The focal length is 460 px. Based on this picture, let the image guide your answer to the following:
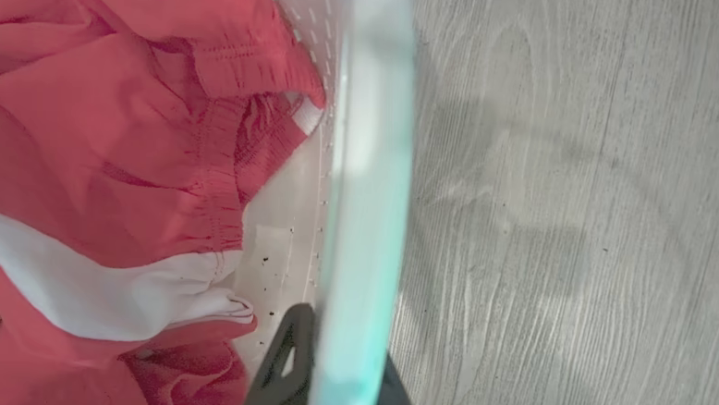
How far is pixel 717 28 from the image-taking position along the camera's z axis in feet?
1.043

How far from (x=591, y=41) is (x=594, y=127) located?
5.6 cm

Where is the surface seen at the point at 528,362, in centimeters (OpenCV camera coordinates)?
(11.6, 11.0, 31.6)

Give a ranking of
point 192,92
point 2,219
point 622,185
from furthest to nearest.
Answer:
point 622,185 > point 192,92 > point 2,219

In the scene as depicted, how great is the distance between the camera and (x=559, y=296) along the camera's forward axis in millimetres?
317

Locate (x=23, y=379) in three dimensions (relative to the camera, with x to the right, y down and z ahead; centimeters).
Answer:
(-12.0, 6.3, 14.6)

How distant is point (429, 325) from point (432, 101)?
15.4cm

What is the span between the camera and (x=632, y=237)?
1.040 ft

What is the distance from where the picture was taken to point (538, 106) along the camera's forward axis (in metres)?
0.320

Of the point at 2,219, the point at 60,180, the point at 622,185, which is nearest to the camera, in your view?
the point at 2,219

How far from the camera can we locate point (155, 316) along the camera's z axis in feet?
0.483

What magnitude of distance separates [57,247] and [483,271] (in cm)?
26.0

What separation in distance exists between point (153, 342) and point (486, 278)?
22.7 cm

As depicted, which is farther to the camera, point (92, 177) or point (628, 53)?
point (628, 53)

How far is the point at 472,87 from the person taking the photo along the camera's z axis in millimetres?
321

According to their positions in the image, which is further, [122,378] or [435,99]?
[435,99]

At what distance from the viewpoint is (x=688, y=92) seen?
0.318 metres

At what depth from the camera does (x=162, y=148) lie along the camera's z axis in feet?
0.531

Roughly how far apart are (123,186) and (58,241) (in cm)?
3.0

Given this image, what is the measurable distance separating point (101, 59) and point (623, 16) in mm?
317

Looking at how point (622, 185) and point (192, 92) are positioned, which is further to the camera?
point (622, 185)

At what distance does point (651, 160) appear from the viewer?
0.318 m

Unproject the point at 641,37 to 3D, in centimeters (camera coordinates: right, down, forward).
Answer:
(18.4, -10.7, 31.9)
